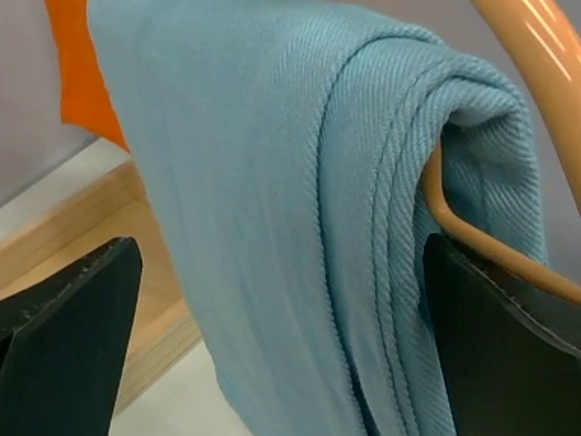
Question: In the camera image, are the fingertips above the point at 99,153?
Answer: No

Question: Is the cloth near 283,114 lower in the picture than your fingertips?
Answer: No

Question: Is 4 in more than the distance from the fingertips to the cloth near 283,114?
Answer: Yes

